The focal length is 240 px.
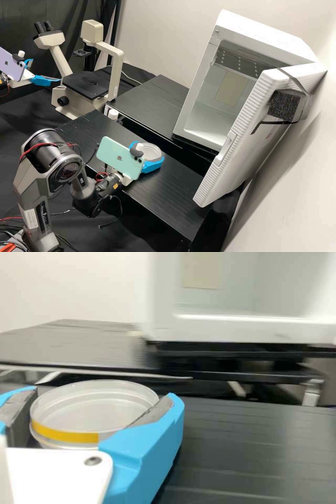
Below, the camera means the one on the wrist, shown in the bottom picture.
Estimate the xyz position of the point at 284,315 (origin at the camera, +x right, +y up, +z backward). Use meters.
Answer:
(0.226, 0.120, -0.461)

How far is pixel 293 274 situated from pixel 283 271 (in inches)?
1.27

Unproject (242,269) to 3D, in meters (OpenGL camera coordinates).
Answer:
(0.179, 0.256, -0.568)

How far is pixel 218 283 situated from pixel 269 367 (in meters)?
0.295

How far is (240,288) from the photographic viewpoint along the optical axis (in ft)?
1.909

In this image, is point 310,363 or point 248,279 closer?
point 310,363

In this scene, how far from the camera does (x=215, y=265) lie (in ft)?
1.813

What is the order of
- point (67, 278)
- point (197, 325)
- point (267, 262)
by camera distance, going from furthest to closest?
point (67, 278) > point (267, 262) > point (197, 325)

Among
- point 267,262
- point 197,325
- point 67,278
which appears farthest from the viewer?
point 67,278

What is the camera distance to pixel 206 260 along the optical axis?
0.545 meters

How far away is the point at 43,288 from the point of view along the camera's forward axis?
2.789 ft

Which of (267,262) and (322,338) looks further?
(267,262)

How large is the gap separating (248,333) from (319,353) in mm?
119

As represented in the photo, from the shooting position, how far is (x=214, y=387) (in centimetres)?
34.3

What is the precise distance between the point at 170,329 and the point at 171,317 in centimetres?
1.5

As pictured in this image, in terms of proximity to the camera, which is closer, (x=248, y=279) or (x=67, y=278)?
(x=248, y=279)

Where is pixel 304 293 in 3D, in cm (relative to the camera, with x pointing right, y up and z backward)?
(23.9, 14.6, -41.5)

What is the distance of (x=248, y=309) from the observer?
579 millimetres

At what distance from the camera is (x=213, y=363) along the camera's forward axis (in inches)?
14.09

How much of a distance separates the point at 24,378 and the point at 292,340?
0.400 m

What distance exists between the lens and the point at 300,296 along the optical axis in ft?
1.390

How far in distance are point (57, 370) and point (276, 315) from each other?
422mm

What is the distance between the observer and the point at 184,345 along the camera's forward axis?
342mm
